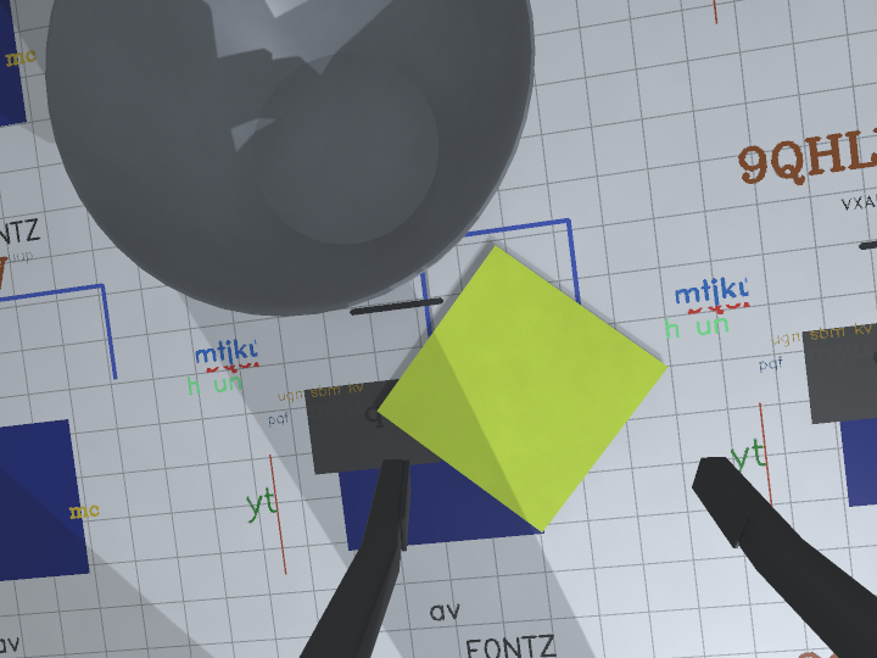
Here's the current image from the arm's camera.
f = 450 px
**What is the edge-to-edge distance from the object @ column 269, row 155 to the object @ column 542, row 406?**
0.04 m

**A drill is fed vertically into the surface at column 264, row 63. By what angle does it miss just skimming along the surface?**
39 degrees

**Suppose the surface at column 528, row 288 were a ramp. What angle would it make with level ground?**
0 degrees

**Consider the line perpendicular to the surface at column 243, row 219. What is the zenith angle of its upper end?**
55 degrees

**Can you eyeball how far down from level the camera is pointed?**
86 degrees

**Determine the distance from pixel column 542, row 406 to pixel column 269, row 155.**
0.19 m

